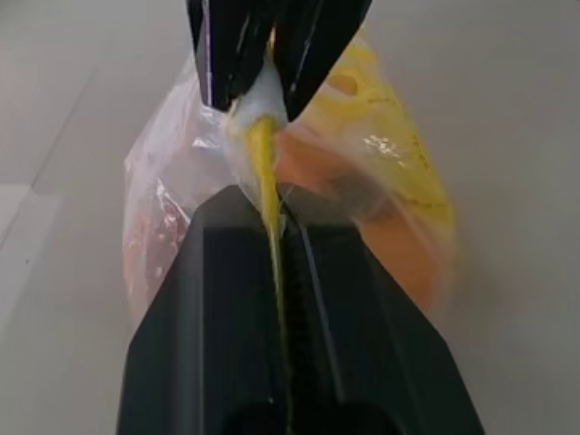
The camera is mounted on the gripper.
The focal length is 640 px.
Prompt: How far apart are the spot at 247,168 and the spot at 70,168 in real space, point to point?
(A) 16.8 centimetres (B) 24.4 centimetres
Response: B

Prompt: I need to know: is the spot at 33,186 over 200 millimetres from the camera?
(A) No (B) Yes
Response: B

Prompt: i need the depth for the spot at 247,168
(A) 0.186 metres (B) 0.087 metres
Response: B

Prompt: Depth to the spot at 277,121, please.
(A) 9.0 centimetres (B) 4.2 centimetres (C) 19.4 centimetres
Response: A

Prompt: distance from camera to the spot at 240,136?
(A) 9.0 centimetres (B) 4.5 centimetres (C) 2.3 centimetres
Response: A

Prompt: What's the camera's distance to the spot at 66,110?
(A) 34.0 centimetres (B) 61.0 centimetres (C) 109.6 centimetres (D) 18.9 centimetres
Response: A

